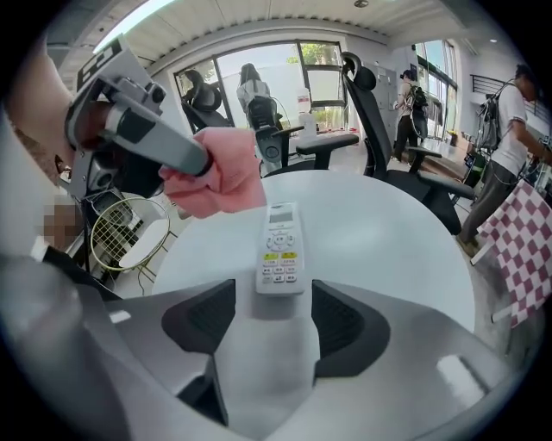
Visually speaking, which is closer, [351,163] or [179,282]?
[179,282]

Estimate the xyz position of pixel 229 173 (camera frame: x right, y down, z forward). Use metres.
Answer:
(-0.035, -0.035, 0.098)

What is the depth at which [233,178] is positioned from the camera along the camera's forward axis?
100 mm

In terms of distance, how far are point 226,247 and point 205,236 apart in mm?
60

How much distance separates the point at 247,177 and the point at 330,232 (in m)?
0.14

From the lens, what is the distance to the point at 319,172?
31.5 cm

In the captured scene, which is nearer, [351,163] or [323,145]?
[323,145]

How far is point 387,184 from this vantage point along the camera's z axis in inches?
8.94

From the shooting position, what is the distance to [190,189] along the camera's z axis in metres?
0.10

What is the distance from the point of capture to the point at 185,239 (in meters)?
0.23

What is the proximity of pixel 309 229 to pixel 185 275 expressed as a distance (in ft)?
0.67

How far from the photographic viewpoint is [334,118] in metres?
2.58

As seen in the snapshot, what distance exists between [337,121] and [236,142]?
3.81 metres

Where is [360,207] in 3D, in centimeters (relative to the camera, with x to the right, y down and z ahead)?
(14.9, -1.8, 20.1)

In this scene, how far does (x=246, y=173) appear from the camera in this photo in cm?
10.1

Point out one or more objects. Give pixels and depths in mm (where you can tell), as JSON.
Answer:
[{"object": "bunched pink cloth", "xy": [217, 179], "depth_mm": 98}, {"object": "white remote control", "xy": [280, 251]}]

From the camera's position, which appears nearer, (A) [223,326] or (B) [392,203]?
(A) [223,326]

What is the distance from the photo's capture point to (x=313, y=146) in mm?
383
